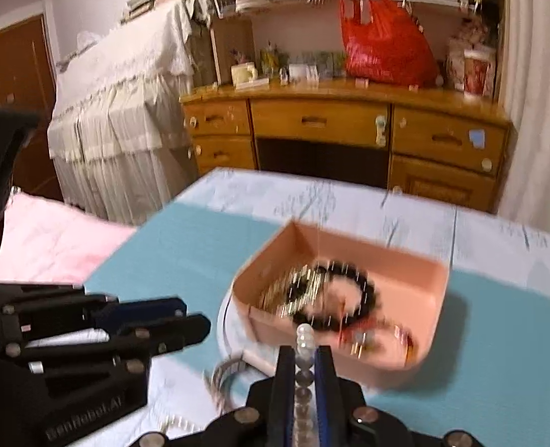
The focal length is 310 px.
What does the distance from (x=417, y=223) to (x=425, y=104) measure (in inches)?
20.85

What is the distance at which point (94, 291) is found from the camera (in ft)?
1.18

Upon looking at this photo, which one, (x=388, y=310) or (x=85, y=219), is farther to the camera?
(x=85, y=219)

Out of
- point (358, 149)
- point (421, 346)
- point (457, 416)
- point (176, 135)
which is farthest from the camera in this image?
point (176, 135)

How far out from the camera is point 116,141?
4.490 feet

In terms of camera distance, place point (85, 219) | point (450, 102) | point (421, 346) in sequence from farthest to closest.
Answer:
point (85, 219) → point (450, 102) → point (421, 346)

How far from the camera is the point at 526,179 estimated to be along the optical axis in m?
0.48

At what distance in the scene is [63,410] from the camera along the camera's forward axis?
0.06 m

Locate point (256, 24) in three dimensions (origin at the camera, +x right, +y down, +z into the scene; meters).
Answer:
(-0.117, -1.034, 1.345)

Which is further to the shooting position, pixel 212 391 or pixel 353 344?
pixel 353 344

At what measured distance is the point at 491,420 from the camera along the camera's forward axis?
0.522ft

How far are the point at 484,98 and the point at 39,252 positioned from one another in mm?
1475

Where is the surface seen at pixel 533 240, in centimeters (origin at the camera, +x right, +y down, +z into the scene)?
(36.3, 0.6, 32.2)

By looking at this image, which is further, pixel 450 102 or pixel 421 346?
pixel 450 102

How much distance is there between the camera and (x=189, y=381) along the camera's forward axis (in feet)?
0.78

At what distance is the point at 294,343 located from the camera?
0.23 metres

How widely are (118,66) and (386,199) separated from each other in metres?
1.54

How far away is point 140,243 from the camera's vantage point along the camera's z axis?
17.11 inches

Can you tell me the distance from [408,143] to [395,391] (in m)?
0.78

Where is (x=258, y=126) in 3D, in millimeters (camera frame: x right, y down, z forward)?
(-64, -347, 1067)

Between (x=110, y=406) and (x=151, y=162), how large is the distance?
4.577ft

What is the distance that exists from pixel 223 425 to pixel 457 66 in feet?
4.11

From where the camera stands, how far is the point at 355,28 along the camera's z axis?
33.53 inches
